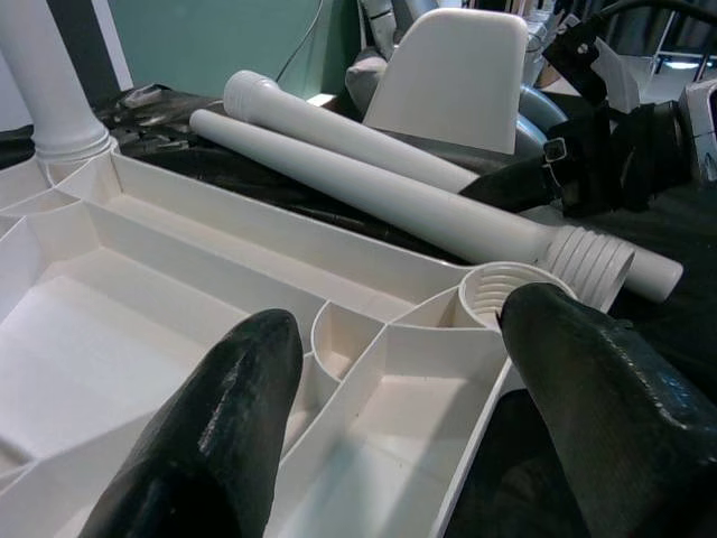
Which sits closer to the camera, the spot at <435, 166> or the spot at <700, 373>, in this frame?
The spot at <700, 373>.
Of the two, the spot at <28, 232> and the spot at <96, 406>, which one is farther back?
The spot at <28, 232>.
How far from the camera would you say the spot at <363, 296> is? [cm]
~28.1 centimetres.
Checking: how far is the spot at <294, 512> from my camera right now? [cm]
~16.9 centimetres.
What depth would a depth sensor at the camera report for the spot at <81, 216>? [cm]
~30.5 centimetres.
